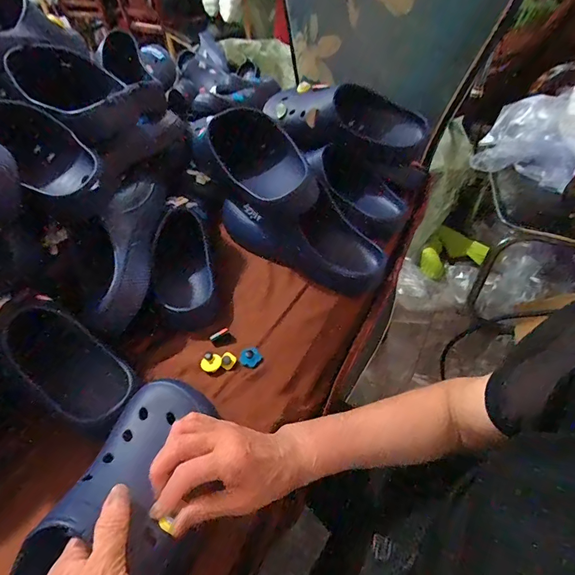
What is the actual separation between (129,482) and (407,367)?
975 millimetres

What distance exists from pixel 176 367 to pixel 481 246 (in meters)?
1.285

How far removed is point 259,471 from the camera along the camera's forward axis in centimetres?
30.9

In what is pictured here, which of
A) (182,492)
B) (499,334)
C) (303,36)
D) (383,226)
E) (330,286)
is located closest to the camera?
(182,492)

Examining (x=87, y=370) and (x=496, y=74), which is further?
(x=496, y=74)

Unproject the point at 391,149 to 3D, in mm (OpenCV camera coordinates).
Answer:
(175, -233, 628)

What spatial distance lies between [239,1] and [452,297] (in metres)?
2.209

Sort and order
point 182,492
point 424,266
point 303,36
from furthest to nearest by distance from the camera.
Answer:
point 424,266
point 303,36
point 182,492

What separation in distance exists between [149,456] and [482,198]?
1388 mm

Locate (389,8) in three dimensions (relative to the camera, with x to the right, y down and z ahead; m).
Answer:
(0.188, -0.512, 0.684)

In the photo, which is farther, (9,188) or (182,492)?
(9,188)

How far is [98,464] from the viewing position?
32.5 centimetres

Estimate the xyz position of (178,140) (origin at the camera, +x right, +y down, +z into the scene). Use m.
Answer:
(-0.185, -0.249, 0.630)

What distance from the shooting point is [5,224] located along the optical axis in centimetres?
42.6

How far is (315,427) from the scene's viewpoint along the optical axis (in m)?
0.375

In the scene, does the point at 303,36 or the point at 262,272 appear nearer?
the point at 262,272

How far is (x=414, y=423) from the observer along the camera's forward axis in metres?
0.379

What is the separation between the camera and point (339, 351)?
1.620ft

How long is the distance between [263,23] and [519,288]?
216.1 cm

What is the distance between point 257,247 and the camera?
59.3 cm

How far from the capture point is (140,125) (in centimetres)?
57.3

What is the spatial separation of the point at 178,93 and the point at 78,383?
2.663 ft

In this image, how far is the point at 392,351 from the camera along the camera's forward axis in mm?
1189
